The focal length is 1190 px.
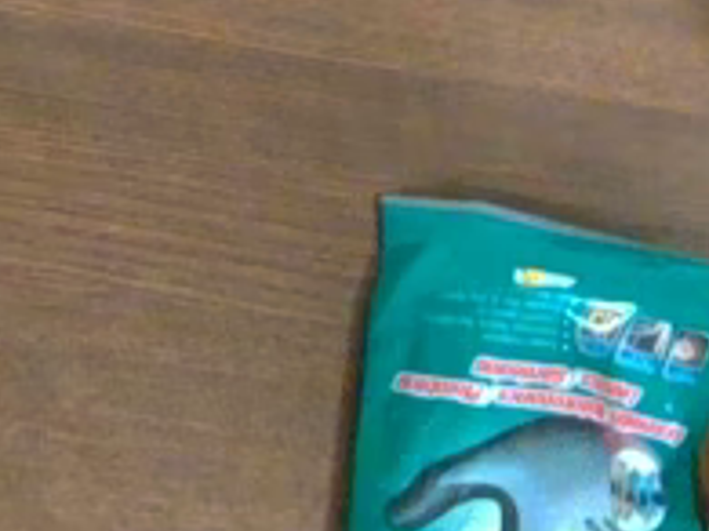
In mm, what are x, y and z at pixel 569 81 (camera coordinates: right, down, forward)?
(83, -74, 506)

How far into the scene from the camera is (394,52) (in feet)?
1.599

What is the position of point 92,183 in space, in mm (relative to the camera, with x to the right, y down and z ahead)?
(-100, -31, 443)

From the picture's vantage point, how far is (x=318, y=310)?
1.505 ft

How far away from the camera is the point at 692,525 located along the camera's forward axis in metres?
0.465

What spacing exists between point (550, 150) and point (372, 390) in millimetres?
125

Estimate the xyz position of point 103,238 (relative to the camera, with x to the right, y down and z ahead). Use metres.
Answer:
(-0.095, -0.010, 0.441)

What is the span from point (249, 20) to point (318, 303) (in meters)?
0.116

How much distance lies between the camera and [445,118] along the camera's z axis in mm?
488

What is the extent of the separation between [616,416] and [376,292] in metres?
0.098

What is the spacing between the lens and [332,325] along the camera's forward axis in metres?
0.459

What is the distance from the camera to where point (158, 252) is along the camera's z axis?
44.5 centimetres

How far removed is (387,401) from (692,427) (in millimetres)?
116

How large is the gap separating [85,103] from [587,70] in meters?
0.204

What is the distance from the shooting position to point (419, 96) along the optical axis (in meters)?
0.487

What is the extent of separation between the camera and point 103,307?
435mm

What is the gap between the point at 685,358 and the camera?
47.0cm
